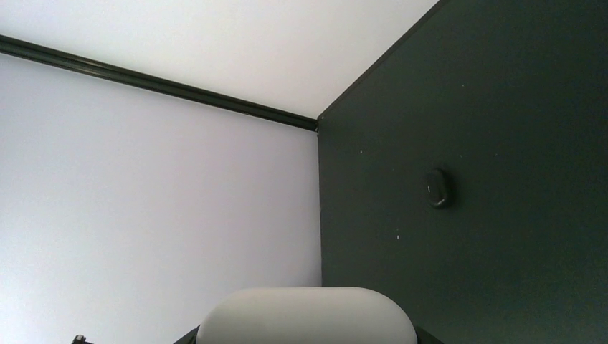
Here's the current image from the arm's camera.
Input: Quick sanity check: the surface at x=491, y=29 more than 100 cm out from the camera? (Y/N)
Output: N
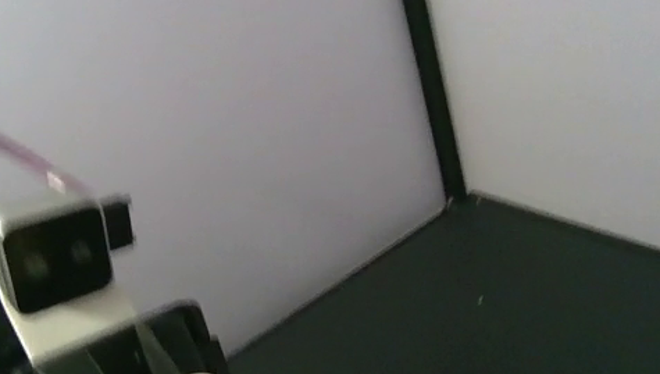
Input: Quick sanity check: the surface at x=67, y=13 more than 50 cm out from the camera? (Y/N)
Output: Y
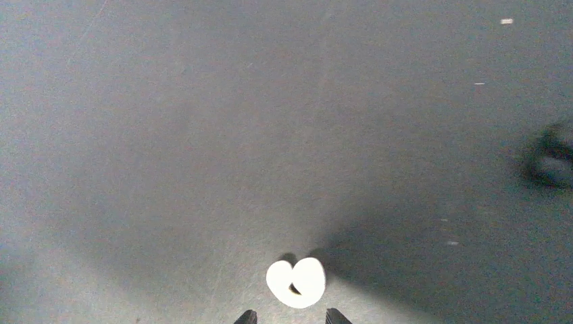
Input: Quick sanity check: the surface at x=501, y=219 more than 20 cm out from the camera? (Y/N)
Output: N
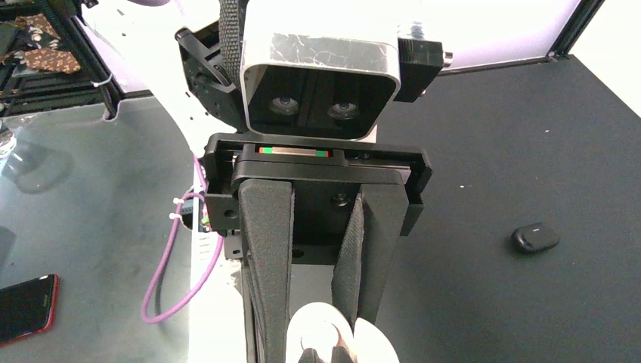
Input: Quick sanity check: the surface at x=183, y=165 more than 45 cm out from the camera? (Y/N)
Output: Y
